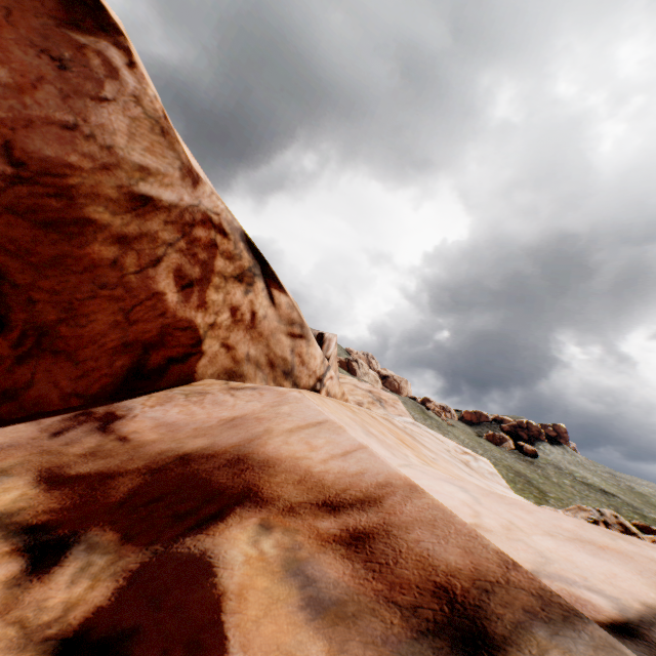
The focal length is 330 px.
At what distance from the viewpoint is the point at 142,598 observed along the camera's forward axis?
1.71 meters

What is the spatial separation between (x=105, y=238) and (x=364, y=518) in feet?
19.3

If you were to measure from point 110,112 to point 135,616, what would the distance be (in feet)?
24.2

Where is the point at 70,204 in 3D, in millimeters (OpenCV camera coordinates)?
(-4086, -1958, 5199)

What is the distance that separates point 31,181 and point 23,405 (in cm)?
341

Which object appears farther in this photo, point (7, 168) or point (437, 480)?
point (7, 168)

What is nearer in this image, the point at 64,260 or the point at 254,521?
the point at 254,521

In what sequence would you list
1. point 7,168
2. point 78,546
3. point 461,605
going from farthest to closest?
1. point 7,168
2. point 78,546
3. point 461,605

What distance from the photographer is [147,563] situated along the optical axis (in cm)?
196

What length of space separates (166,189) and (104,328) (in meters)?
2.81

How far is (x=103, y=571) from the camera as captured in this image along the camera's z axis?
1.94 m

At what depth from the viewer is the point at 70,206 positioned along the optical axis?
17.1ft

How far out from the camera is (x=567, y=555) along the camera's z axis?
2.51 meters

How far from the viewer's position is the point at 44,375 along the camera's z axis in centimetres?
525

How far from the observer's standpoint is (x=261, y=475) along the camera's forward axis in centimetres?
283

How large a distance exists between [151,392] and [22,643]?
186 inches

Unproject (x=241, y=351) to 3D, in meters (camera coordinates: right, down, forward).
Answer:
(-1.87, 0.50, 7.08)

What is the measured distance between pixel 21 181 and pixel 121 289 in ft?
6.42

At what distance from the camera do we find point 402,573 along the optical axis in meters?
1.75

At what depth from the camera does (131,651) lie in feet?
4.72

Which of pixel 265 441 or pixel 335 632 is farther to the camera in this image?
pixel 265 441

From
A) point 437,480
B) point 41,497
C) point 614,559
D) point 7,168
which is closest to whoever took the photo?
point 614,559

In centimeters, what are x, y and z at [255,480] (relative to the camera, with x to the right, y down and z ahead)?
(-61, 128, 275)
